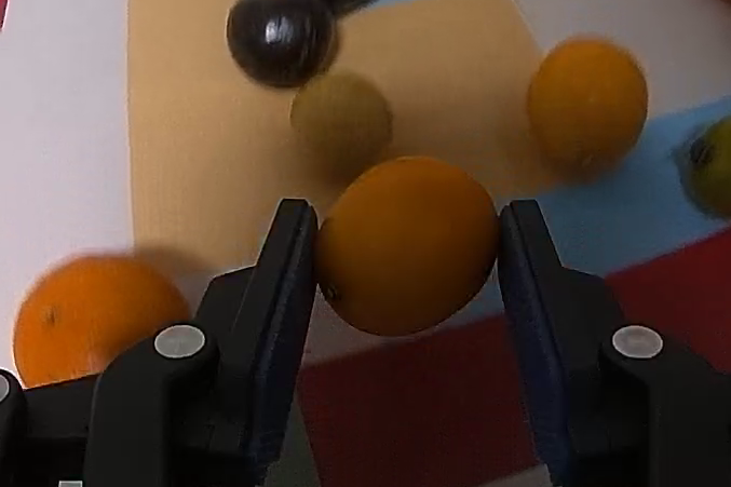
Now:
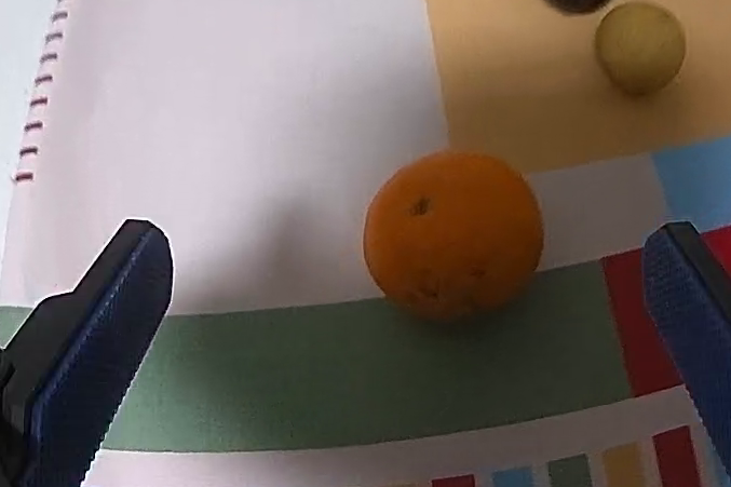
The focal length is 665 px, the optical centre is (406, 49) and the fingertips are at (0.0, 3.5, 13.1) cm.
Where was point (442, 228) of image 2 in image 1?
[69, 343]
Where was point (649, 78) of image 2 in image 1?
[349, 158]
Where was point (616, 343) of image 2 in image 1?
[310, 465]
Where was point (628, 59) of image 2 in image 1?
[324, 138]
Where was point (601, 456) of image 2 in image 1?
out of view
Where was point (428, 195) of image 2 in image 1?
[59, 306]
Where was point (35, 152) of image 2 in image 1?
out of view
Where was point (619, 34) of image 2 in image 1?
[312, 110]
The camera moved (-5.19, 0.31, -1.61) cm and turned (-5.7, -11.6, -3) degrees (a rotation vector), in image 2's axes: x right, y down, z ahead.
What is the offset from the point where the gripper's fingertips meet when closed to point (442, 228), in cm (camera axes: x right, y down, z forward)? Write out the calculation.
Match in image 1: (69, 343)
Lens distortion: too large to triangulate
Depth ≈ 13.8 cm
Right of the camera = (x − centre x) × depth ÷ focal length = (442 − 406) × 13.8 ÷ 665 = 0.7 cm
Down from the camera = (y − centre y) × depth ÷ focal length = (228 − 49) × 13.8 ÷ 665 = 3.7 cm
Offset = (right, down, depth) − fingertips = (0.7, 3.7, 13.8) − (0.0, 3.5, 13.1) = (0.7, 0.2, 0.7) cm
Would the fingertips close on that exact spot? maybe
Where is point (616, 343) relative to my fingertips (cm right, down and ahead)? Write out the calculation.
Match in image 1: (310, 465)
Lens distortion: too large to triangulate
Depth ≈ 14.8 cm
Right of the camera ≈ 5.2 cm
Down from the camera ≈ 7.3 cm
Offset = (right, down, depth) − fingertips = (5.2, 7.3, 14.8) − (0.0, 3.5, 13.1) = (5.2, 3.8, 1.7) cm
Would the fingertips close on that exact spot? no
